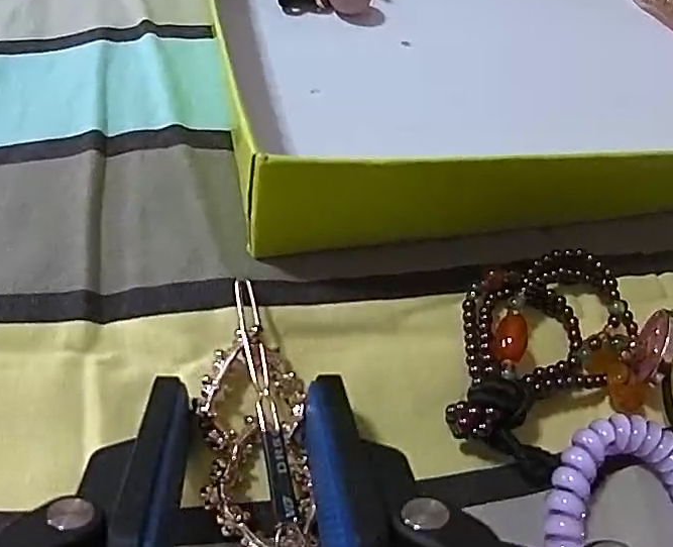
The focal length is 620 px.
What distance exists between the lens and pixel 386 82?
19.0 centimetres

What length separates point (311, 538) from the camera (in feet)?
0.380

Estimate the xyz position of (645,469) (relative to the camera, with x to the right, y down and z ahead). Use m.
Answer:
(0.078, 0.049, 0.135)

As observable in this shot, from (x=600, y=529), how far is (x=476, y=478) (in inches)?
1.34

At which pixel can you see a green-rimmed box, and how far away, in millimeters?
[557, 189], 149 millimeters

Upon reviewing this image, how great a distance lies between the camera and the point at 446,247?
0.160m

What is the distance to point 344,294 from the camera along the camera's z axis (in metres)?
0.149

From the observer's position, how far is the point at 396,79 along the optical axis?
19.1cm

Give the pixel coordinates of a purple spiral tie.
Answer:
[636,485]

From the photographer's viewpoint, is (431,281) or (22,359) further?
(431,281)

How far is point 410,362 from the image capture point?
14.2 cm

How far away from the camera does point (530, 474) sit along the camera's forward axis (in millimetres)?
130

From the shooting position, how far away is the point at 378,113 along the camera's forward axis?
0.594 feet

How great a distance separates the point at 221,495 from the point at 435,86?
0.457ft

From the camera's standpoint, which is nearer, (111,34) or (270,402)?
(270,402)

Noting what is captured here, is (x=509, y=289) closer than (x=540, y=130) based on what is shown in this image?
Yes

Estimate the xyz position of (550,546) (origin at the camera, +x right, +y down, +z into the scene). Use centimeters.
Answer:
(4.8, 5.9, 12.0)

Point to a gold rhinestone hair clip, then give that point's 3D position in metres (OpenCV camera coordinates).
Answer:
(256, 448), at (-0.016, 0.036, 0.123)

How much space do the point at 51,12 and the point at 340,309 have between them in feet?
0.501

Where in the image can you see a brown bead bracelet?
(535,339)

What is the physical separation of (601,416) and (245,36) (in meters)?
0.156
